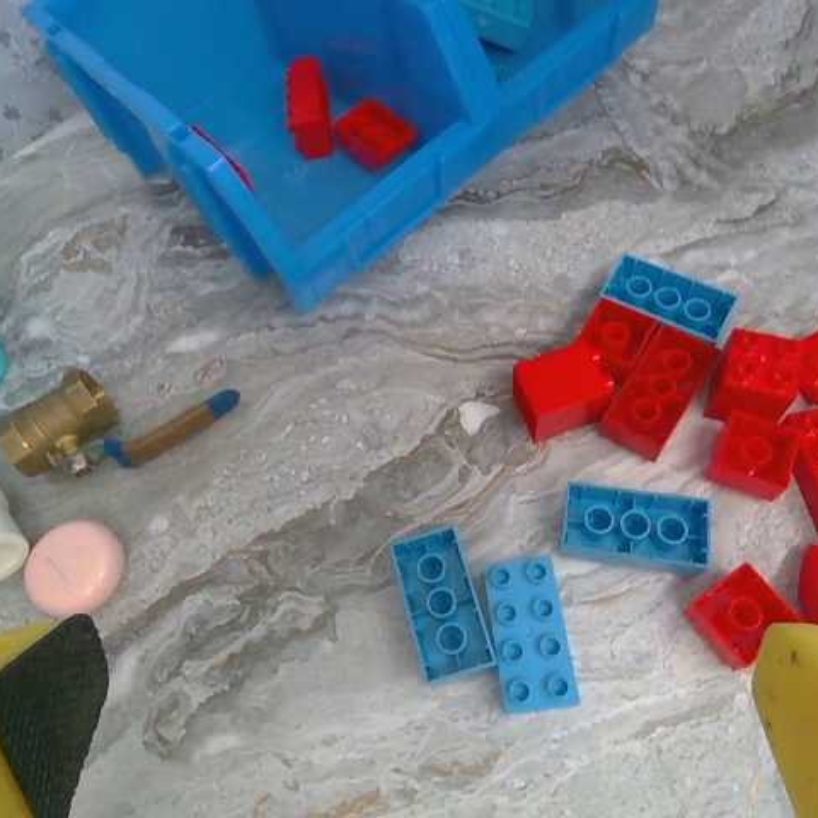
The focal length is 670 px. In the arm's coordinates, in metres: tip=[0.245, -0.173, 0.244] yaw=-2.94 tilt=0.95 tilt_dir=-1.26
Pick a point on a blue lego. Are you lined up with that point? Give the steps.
Blue lego: pixel (537, 680)
Spot straight below the gripper: (497, 734)
Gap right in the image: about 0.019 m
Gap up in the image: about 0.021 m
Image right, in the arm's axes = (cos(yaw), sin(yaw)) = (cos(-2.94), sin(-2.94)) = (-0.980, -0.200)
Image up, in the arm's axes = (-sin(yaw), cos(yaw)) = (0.200, -0.980)
Move = gap right * image right + gap up * image up = 0.019 * (-0.980, -0.200) + 0.021 * (0.200, -0.980) = (-0.014, -0.024) m
Target = tip + move = (0.245, -0.173) + (-0.014, -0.024) = (0.231, -0.197) m
Distance to move = sqrt((-0.014)^2 + (-0.024)^2) = 0.028 m
Lined up (within 0.02 m)? 0.028 >= 0.02, so no
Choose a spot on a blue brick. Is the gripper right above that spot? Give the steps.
Blue brick: pixel (450, 634)
Spot straight below the gripper: (497, 734)
Gap right in the image: about -0.017 m
Gap up in the image: about 0.039 m
Image right, in the arm's axes = (cos(yaw), sin(yaw)) = (cos(-2.94), sin(-2.94)) = (-0.980, -0.200)
Image up, in the arm's axes = (-sin(yaw), cos(yaw)) = (0.200, -0.980)
Move = gap right * image right + gap up * image up = -0.017 * (-0.980, -0.200) + 0.039 * (0.200, -0.980) = (0.024, -0.035) m
Target = tip + move = (0.245, -0.173) + (0.024, -0.035) = (0.269, -0.208) m
Distance to move = sqrt(0.024^2 + (-0.035)^2) = 0.042 m
Lined up (within 0.02 m)? 0.042 >= 0.02, so no
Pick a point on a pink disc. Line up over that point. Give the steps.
Pink disc: pixel (75, 563)
Spot straight below the gripper: (497, 734)
Gap right in the image: about -0.205 m
Gap up in the image: about 0.077 m
Image right, in the arm's axes = (cos(yaw), sin(yaw)) = (cos(-2.94), sin(-2.94)) = (-0.980, -0.200)
Image up, in the arm's axes = (-sin(yaw), cos(yaw)) = (0.200, -0.980)
Move = gap right * image right + gap up * image up = -0.205 * (-0.980, -0.200) + 0.077 * (0.200, -0.980) = (0.216, -0.034) m
Target = tip + move = (0.245, -0.173) + (0.216, -0.034) = (0.461, -0.207) m
Distance to move = sqrt(0.216^2 + (-0.034)^2) = 0.219 m
Lined up to begin with (within 0.02 m)? 0.219 >= 0.02, so no
